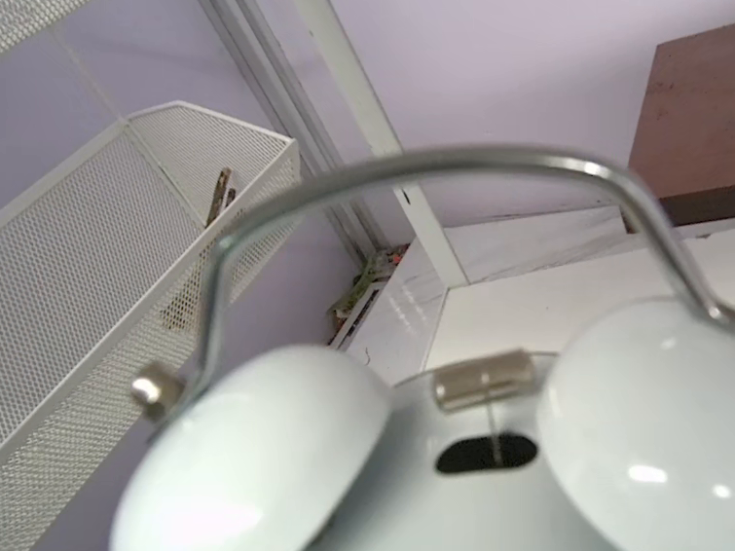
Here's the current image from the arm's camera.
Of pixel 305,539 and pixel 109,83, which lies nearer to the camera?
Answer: pixel 305,539
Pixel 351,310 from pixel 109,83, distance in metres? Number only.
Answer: 0.278
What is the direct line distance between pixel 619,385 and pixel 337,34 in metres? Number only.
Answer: 0.199
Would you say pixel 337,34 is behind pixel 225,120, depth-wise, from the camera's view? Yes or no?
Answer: no
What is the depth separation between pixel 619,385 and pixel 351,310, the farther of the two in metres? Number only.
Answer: 0.643
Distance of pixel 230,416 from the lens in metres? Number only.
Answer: 0.074
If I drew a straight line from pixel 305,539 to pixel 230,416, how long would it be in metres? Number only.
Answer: 0.015
